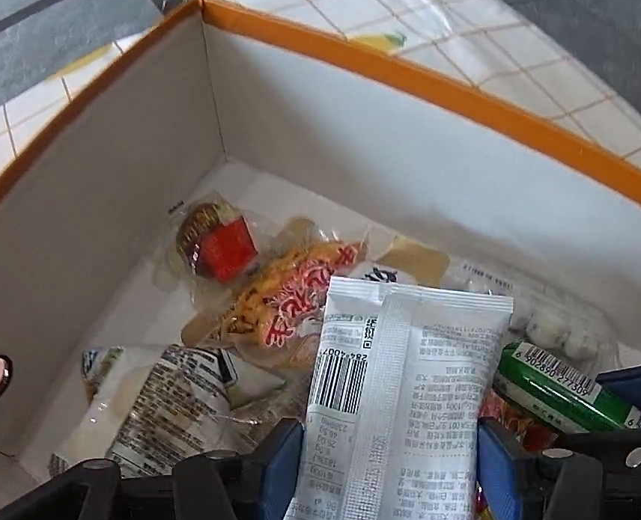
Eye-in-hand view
Question: Quick one: depth of point (281, 253) (cm)?
Answer: 24.9 cm

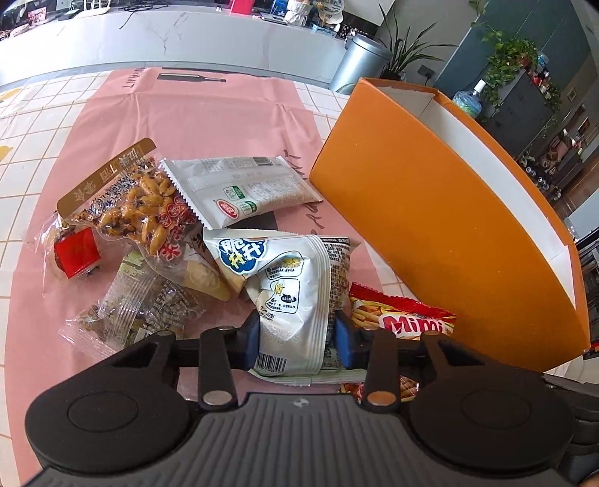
Question: Quick one: depth of point (155, 199) (cm)?
Answer: 14.6 cm

